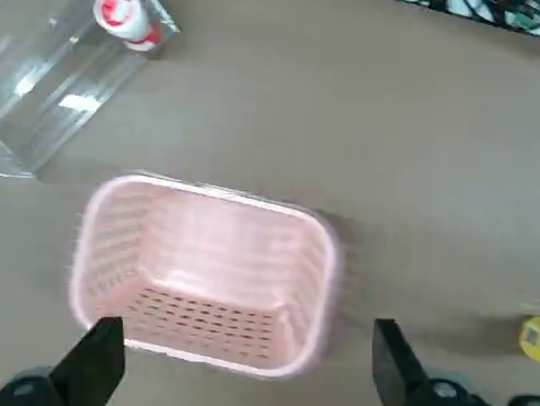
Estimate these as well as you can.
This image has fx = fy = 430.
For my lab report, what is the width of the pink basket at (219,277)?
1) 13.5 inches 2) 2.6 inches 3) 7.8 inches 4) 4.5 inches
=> 3) 7.8 inches
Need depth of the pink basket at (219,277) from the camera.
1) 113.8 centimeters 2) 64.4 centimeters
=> 2) 64.4 centimeters
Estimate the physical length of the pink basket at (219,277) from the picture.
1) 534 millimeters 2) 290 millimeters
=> 2) 290 millimeters
